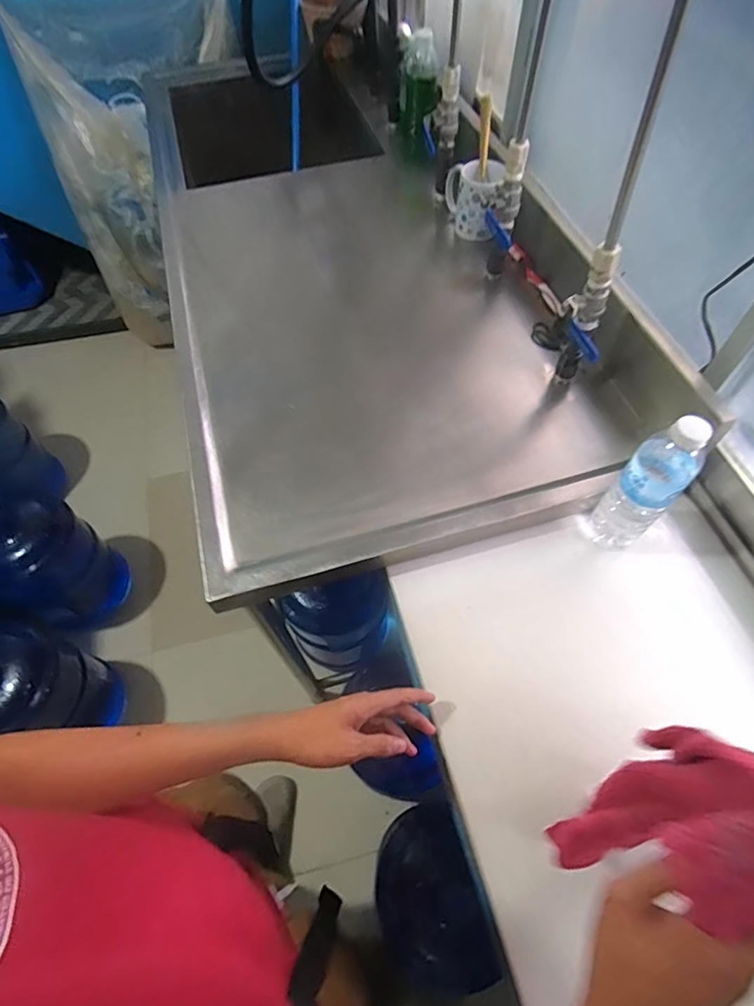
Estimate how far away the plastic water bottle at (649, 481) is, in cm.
58.6
